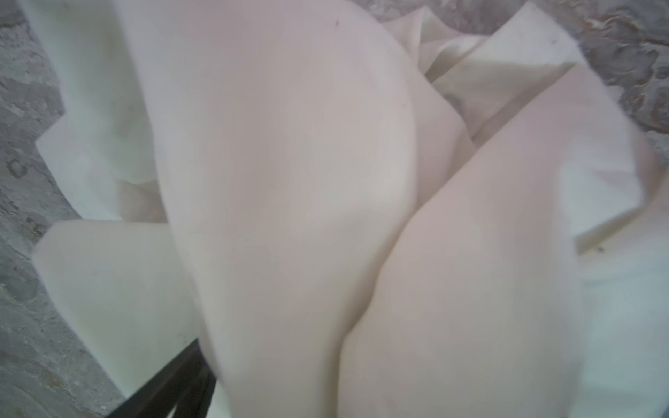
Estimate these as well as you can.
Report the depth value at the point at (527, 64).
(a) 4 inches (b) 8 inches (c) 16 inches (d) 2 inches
(a)
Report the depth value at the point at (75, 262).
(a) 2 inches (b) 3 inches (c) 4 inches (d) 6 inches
(c)
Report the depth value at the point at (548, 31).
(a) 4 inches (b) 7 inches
(a)
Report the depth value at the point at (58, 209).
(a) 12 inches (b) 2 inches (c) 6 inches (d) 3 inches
(c)
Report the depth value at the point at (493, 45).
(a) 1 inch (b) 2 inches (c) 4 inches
(c)
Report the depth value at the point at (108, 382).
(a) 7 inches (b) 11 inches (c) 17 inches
(a)
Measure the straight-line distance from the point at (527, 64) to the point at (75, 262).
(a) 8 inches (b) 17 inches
(a)
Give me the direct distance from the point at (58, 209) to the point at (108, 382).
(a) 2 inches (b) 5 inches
(b)
